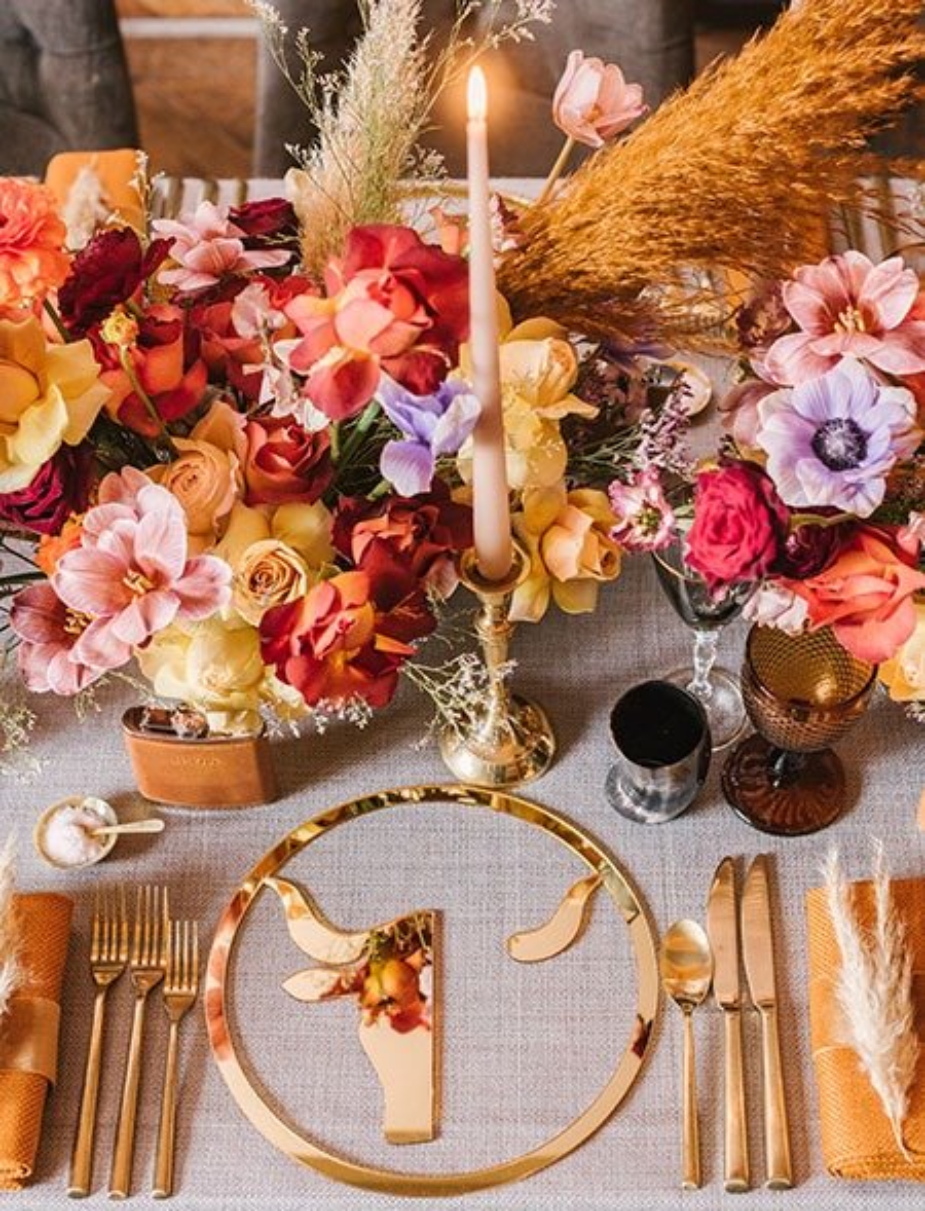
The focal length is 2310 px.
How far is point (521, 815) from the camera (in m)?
1.659
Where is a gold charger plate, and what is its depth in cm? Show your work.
Position in the image: (445, 1179)
Edge pixels: (214, 1051), (654, 944)
Apparent size = √((654 − 214)² + (1051 − 944)²) = 453 px
Physical size ≈ 30.5 cm
Depth = focal length × physical size ÷ apparent size = 2310 × 30.5 ÷ 453 = 155.5 cm
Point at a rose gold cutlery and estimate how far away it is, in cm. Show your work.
Position in the image: (767, 1018)
Edge pixels: (759, 854), (780, 1187)
Apparent size = √((780 − 759)² + (1187 − 854)²) = 334 px
Physical size ≈ 22.6 cm
Depth = focal length × physical size ÷ apparent size = 2310 × 22.6 ÷ 334 = 156.3 cm
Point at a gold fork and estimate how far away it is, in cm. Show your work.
Position in the image: (101, 977)
Edge pixels: (77, 1195), (114, 891)
Apparent size = √((114 − 77)² + (1195 − 891)²) = 306 px
Physical size ≈ 21.2 cm
Depth = focal length × physical size ÷ apparent size = 2310 × 21.2 ÷ 306 = 160.0 cm
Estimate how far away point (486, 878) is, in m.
1.632
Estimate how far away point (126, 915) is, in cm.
161.3
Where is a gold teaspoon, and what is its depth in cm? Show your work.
Position in the image: (687, 996)
Edge pixels: (685, 922), (691, 1189)
Apparent size = √((691 − 685)² + (1189 − 922)²) = 267 px
Physical size ≈ 18.2 cm
Depth = focal length × physical size ÷ apparent size = 2310 × 18.2 ÷ 267 = 157.5 cm
